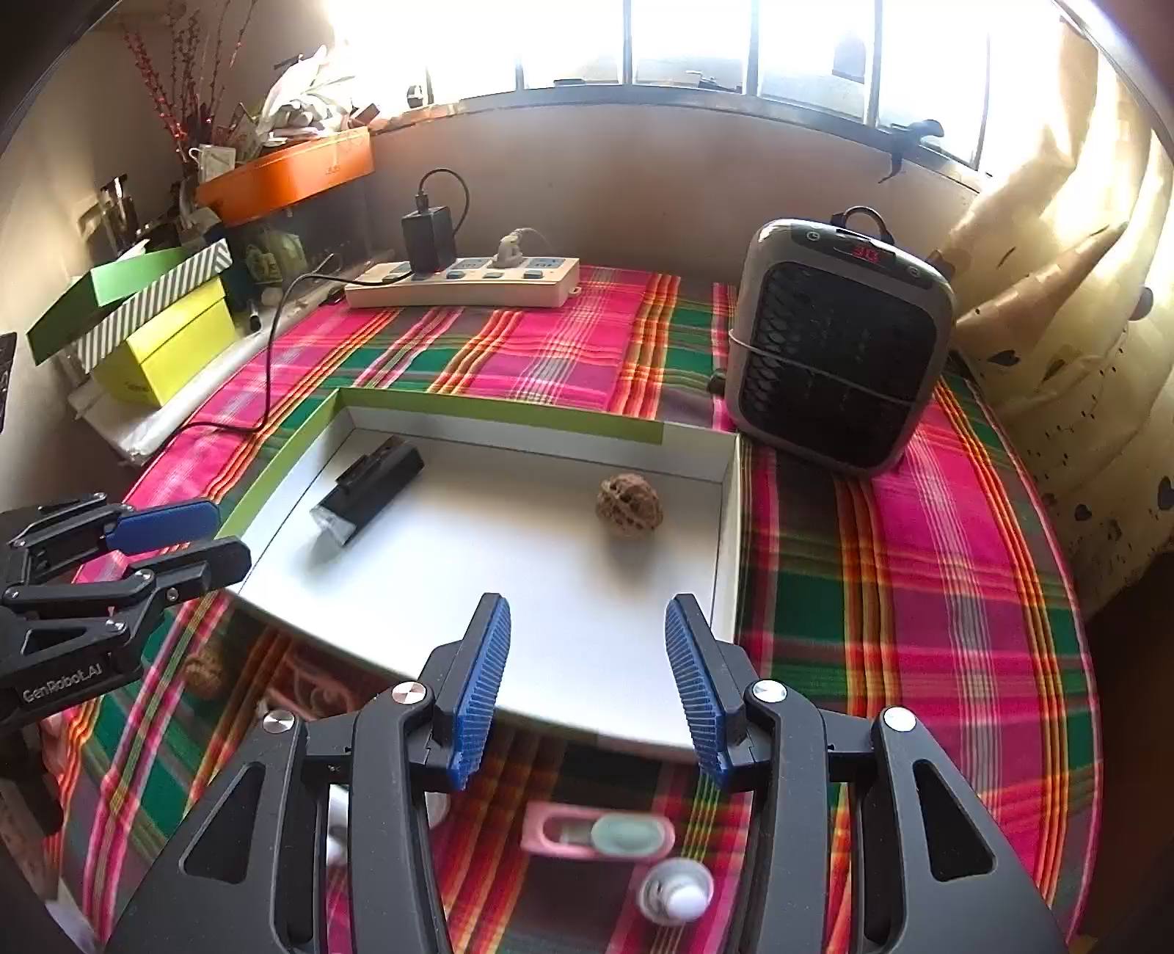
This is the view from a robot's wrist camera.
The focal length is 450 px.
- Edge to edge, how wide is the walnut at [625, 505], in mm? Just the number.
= 28
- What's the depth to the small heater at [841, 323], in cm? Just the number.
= 18.2
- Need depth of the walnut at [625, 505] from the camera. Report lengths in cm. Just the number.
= 19.7
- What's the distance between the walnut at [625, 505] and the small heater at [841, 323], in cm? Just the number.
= 13.9
